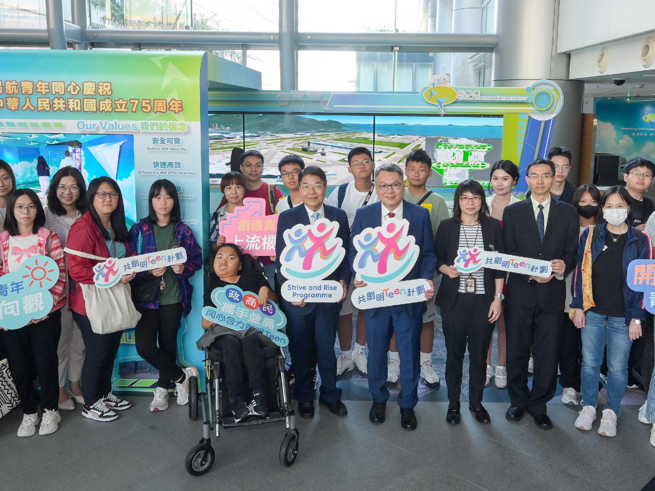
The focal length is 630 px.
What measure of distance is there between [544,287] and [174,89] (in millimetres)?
2741

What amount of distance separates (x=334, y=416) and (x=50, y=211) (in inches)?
92.2

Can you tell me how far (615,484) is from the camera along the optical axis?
11.4 feet

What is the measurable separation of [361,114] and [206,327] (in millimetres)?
3482

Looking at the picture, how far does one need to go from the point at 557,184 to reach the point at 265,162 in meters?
3.35

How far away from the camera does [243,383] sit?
12.8 ft

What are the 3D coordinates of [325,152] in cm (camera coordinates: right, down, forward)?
(-2, -104, 703)

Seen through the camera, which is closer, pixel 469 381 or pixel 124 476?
pixel 124 476

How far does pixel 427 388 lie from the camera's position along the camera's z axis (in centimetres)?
479

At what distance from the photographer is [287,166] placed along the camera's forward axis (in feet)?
14.6

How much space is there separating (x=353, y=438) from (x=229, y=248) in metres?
1.46

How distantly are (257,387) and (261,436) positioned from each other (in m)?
0.42

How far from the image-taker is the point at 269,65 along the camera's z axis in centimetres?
1040

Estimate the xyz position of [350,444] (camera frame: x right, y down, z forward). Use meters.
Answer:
(0.15, 1.26, 3.96)

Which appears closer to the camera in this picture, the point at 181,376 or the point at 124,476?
the point at 124,476

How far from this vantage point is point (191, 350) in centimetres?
465

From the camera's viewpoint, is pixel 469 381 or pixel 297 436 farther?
pixel 469 381

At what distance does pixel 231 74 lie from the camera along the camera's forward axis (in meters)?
5.20

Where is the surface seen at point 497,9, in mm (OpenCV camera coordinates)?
(2533, -3514, 9257)

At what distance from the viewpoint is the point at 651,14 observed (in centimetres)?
604

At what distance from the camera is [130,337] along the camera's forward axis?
467cm
